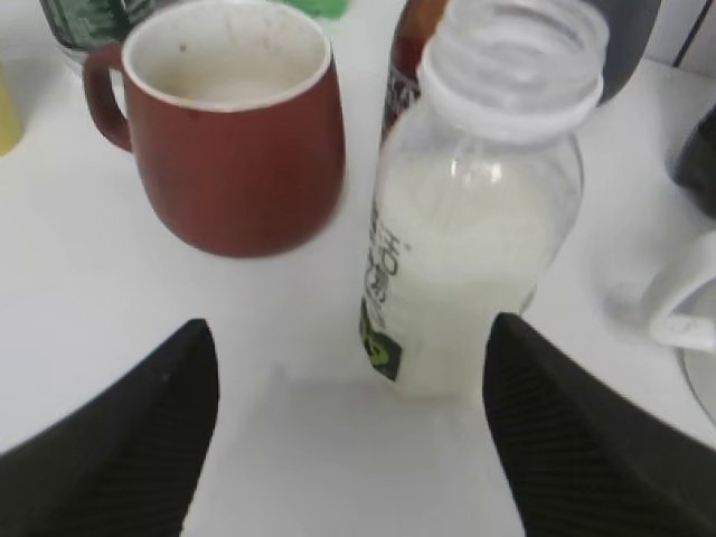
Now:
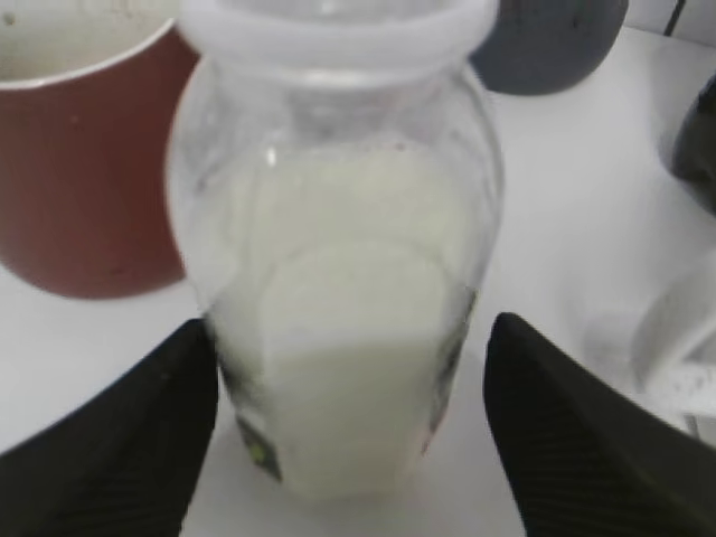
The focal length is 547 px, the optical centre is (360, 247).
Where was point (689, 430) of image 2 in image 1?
[678, 365]
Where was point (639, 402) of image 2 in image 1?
[643, 347]
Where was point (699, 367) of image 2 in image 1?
[687, 317]
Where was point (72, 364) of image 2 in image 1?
[225, 303]
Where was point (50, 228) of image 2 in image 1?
[225, 202]
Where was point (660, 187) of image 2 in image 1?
[665, 191]
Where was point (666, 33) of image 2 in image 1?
[674, 64]
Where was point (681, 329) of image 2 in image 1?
[676, 282]
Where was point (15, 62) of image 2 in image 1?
[183, 77]
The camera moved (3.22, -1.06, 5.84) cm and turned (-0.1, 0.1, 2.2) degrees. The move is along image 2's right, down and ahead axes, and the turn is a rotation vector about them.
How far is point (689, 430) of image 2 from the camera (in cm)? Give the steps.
In image 1: (678, 365)
Lens distortion: small
Without the rotation = (678, 365) rotated by (0.1, -0.1, -2.2) degrees = (681, 352)
Disparity in y = 352 - 430 = -78 px
Pixels from centre = 352 - 247 = 105 px
Depth = (focal length * move down - pixels from centre * move ahead) / disparity = (547 * (-1.06) - 105 * 5.84) / (-78) = (-579.82 - 613.2) / (-78) = -1193.02 / (-78) = 15.3 cm
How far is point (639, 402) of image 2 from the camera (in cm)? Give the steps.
In image 1: (643, 347)
Lens distortion: small
Without the rotation = (643, 347) rotated by (0.1, -0.1, -2.2) degrees = (645, 335)
Disparity in y = 335 - 402 = -67 px
Pixels from centre = 335 - 247 = 88 px
Depth = (focal length * move down - pixels from centre * move ahead) / disparity = (547 * (-1.06) - 88 * 5.84) / (-67) = (-579.82 - 513.92) / (-67) = -1093.74 / (-67) = 16.3 cm
